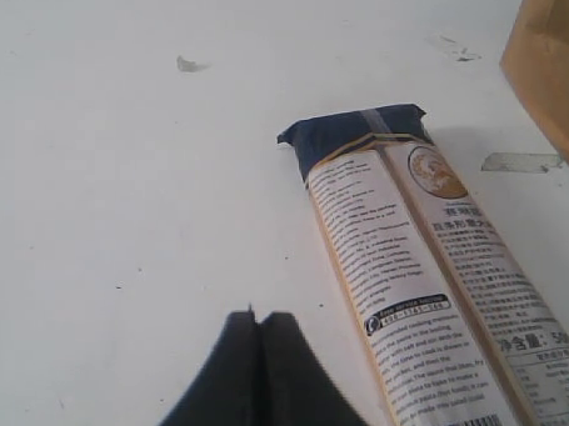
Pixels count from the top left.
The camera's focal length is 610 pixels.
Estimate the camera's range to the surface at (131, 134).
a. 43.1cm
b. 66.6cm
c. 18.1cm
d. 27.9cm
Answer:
a.
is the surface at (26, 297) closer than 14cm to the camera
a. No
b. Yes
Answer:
a.
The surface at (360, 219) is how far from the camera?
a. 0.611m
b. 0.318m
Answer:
b.
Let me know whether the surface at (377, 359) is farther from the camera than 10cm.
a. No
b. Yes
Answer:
b.
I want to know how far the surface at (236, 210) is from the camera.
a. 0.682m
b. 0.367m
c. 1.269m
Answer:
b.
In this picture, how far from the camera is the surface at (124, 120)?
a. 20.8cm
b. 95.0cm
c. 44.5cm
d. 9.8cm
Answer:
c.
